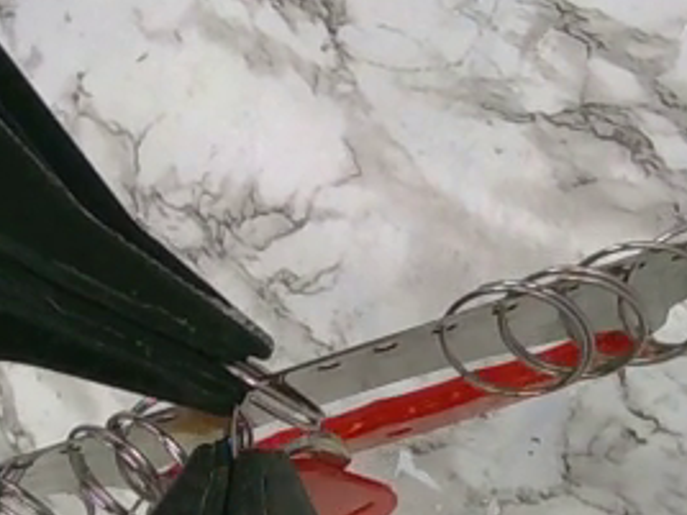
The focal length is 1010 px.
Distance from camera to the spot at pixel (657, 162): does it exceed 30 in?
no
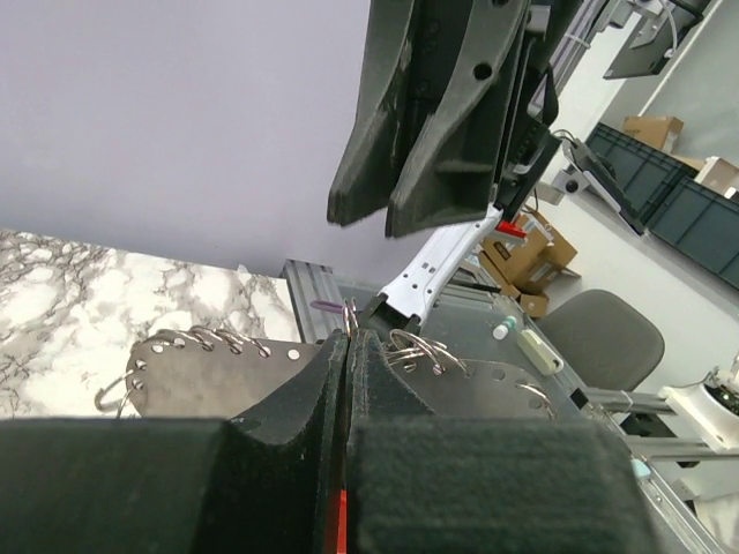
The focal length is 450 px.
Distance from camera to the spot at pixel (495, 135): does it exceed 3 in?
yes
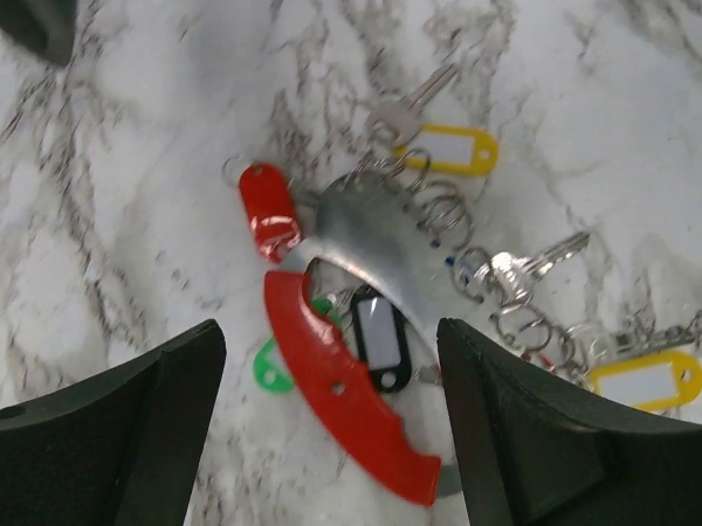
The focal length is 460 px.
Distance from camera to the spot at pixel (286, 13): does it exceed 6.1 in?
yes
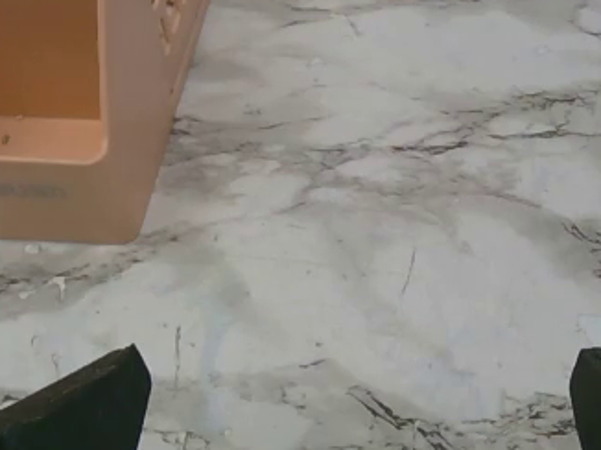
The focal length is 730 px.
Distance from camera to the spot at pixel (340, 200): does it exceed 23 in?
no
